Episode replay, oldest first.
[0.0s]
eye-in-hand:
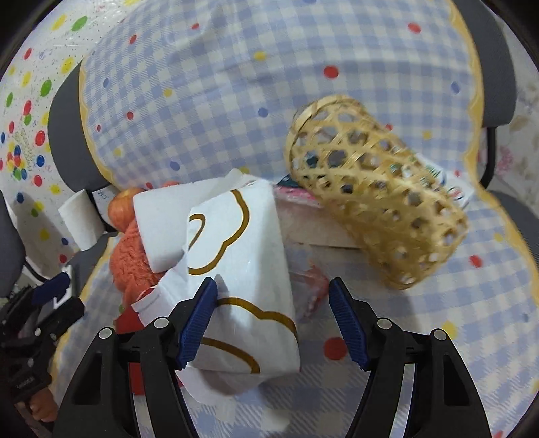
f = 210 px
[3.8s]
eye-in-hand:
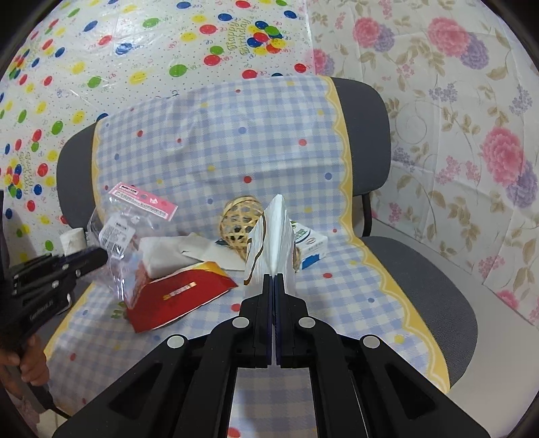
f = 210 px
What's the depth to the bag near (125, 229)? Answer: I'd say 179 mm.
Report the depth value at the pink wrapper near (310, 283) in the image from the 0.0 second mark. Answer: Maybe 142 mm.
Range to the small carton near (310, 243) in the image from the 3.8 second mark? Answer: The small carton near (310, 243) in the image from the 3.8 second mark sits about 337 mm away.
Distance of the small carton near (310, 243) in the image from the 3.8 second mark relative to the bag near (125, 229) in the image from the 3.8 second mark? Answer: ~269 mm
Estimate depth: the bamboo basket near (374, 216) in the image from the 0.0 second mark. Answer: 105 mm from the camera.
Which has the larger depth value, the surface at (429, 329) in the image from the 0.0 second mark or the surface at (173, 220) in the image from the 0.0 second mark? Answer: Looks like the surface at (173, 220) in the image from the 0.0 second mark.
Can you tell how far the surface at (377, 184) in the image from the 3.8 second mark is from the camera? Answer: Estimated at 400 mm.
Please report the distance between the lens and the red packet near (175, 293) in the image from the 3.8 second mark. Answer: 258 mm, roughly.
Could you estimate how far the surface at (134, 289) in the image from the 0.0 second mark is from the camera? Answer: The surface at (134, 289) in the image from the 0.0 second mark sits about 136 mm away.
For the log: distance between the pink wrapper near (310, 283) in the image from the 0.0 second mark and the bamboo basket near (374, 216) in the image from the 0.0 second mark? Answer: 66 mm or so.
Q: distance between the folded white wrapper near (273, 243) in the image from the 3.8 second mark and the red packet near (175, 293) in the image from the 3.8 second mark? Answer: About 197 mm.
